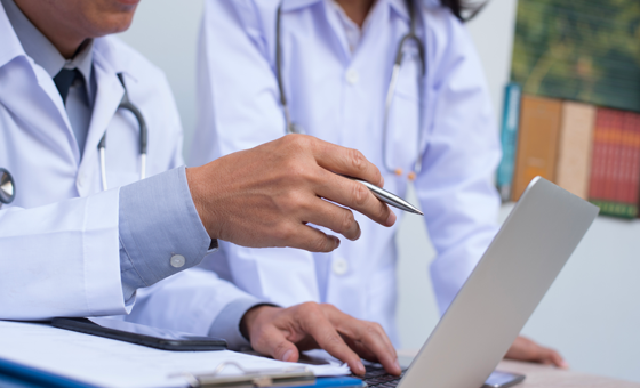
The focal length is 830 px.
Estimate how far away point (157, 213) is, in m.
0.644
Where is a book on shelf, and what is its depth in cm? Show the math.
Location: (509, 139)
Endpoints: (503, 201), (513, 82)
Span in pixels = √((513 − 503)² + (201 − 82)²) = 119 px
Actual span ≈ 24.1 cm
Distance = focal length × actual span ÷ span in pixels = 830 × 24.1 ÷ 119 = 168.1 cm
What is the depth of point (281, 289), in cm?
95.6
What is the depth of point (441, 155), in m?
1.194
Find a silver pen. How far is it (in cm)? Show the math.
Location: (389, 197)
Endpoints: (343, 175), (423, 215)
Span in pixels = √((423 − 343)² + (215 − 175)²) = 89 px
Actual span ≈ 6.7 cm
Distance = focal length × actual span ÷ span in pixels = 830 × 6.7 ÷ 89 = 62.5 cm
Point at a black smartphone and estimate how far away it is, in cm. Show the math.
Location: (141, 334)
Endpoints: (52, 321), (225, 348)
Span in pixels = √((225 − 52)² + (348 − 321)²) = 175 px
Actual span ≈ 13.0 cm
Distance = focal length × actual span ÷ span in pixels = 830 × 13.0 ÷ 175 = 61.7 cm
